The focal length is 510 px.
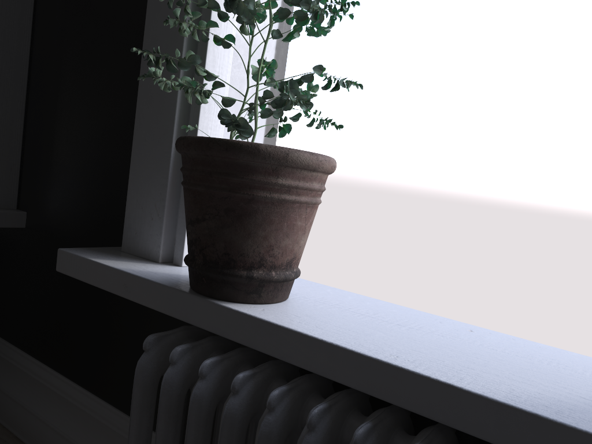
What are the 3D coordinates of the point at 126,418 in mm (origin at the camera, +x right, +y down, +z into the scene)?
(-574, 633, 1739)

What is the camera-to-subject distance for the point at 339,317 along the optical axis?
112cm

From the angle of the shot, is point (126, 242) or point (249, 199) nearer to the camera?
point (249, 199)

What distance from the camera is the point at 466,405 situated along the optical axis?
781mm

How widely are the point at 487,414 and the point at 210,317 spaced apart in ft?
1.92

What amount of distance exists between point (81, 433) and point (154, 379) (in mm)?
985

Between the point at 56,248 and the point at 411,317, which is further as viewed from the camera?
the point at 56,248

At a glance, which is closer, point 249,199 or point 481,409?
point 481,409

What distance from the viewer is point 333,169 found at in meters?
1.15

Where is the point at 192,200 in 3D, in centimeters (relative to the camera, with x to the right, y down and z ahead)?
(-22, -7, 111)

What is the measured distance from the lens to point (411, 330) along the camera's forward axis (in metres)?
1.08

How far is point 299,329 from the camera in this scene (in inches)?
38.6

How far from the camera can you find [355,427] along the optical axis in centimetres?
90

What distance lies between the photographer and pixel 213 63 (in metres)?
1.40

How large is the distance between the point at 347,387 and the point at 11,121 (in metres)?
1.77

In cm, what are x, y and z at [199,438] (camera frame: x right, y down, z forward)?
(-19, 41, 101)

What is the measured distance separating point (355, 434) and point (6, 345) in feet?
6.49

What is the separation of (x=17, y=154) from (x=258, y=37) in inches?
47.4

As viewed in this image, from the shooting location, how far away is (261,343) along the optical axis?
1018mm

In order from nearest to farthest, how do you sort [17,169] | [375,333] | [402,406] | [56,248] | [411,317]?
1. [402,406]
2. [375,333]
3. [411,317]
4. [56,248]
5. [17,169]

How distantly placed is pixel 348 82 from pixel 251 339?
589 mm

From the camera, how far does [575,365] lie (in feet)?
3.27

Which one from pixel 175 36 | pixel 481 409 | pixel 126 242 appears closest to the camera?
pixel 481 409
